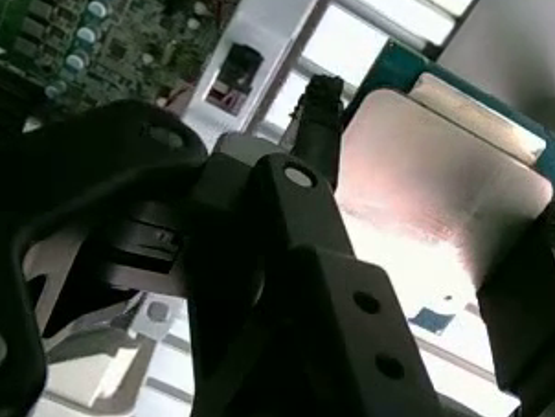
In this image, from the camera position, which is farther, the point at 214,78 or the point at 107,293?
the point at 214,78

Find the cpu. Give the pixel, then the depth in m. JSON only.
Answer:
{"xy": [441, 197], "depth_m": 0.140}

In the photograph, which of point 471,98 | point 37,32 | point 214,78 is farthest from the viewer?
point 37,32

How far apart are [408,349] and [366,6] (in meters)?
0.300

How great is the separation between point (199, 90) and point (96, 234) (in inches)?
4.28

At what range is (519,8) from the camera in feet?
1.118

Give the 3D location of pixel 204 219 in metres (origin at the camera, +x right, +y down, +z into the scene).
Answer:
(-0.010, 0.002, 0.105)

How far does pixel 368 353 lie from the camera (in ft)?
0.250

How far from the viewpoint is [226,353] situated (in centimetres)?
10.0

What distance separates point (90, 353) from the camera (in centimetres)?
26.0

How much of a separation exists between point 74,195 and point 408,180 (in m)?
0.068

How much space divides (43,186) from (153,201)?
17 millimetres

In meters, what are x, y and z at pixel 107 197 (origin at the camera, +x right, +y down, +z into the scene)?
(-0.021, -0.001, 0.096)

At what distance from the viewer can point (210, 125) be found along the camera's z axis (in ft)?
0.686

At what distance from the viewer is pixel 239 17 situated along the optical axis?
0.193 metres

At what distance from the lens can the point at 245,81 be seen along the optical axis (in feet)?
0.663

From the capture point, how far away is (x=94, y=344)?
10.38 inches

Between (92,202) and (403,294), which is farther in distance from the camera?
(403,294)
